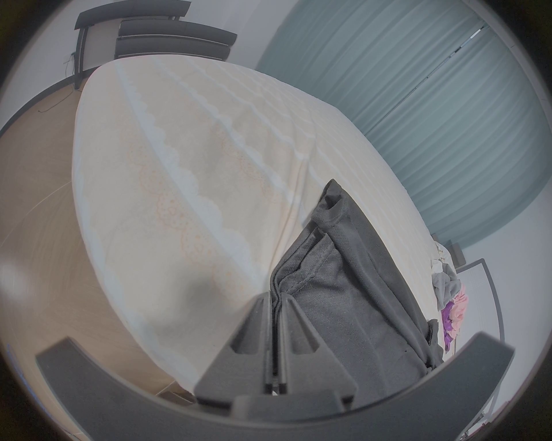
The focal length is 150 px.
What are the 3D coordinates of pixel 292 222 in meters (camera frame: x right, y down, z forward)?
(0.016, 0.002, 0.130)

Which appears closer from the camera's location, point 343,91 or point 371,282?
point 371,282

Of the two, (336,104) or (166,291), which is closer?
(166,291)

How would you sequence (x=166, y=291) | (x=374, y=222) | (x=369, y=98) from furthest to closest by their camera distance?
(x=369, y=98) > (x=374, y=222) > (x=166, y=291)

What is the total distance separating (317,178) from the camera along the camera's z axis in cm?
19.4

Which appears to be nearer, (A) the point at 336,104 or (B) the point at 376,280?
(B) the point at 376,280

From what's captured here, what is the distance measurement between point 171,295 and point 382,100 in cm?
176.2

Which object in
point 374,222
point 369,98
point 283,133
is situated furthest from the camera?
point 369,98

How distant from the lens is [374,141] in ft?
3.811

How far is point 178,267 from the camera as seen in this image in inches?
2.73

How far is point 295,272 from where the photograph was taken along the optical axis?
0.341 feet

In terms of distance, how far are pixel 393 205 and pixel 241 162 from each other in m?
0.466

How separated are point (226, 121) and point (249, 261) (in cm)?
15.8

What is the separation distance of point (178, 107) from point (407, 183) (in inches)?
68.94

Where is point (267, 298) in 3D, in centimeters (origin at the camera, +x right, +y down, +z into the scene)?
(-0.4, 4.5, 8.0)

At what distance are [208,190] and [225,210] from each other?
20mm

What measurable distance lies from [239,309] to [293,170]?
15.0 cm

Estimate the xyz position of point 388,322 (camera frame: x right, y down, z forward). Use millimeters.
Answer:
(139, 126, 132)

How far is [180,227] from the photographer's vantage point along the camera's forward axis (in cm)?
8.0

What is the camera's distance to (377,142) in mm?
1153

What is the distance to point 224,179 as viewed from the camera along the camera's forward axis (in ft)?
0.374

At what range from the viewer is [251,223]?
0.109 metres

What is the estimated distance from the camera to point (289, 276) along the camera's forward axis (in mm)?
99
